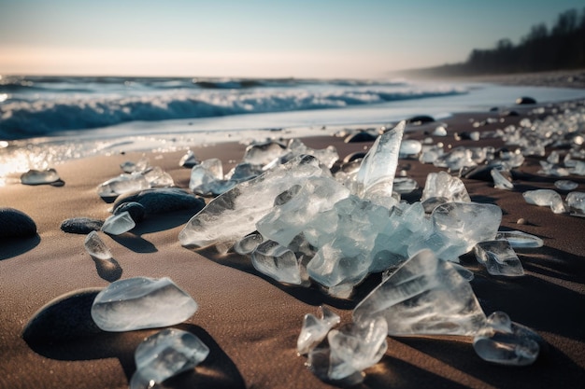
To pick up the clear ice fragment at (424, 300), how wide is it across? A rough figure will do. Answer: The true width of the clear ice fragment at (424, 300) is 128 mm.
Measure longest side of the smooth stone at (163, 200). A rough figure will do. Answer: The real-world length of the smooth stone at (163, 200) comes to approximately 168 mm.
For my depth test, please say which of the clear ice fragment at (424, 300) and the smooth stone at (163, 200) is the farther object. Answer: Comparing how far the clear ice fragment at (424, 300) and the smooth stone at (163, 200) are from the camera, the farther is the smooth stone.
How far do you reckon the smooth stone at (163, 200) is from the clear ice fragment at (424, 300)? A rough figure will do. Answer: Taking depth into account, the smooth stone at (163, 200) and the clear ice fragment at (424, 300) are 639 mm apart.
how big is the wet stone at (81, 225) lengthwise
A rough figure will do. Answer: The overall length of the wet stone at (81, 225) works out to 74 mm.
Of the ice shard at (246, 204) and the wet stone at (81, 225), which lies nearer to the camera? Answer: Measured from the camera, the closer of the ice shard at (246, 204) and the wet stone at (81, 225) is the ice shard.
Based on this photo, what's the distance between the wet stone at (81, 225) and the ice shard at (246, 204)? A rough figure will do. Answer: The 3D distance between the wet stone at (81, 225) and the ice shard at (246, 204) comes to 334 mm.
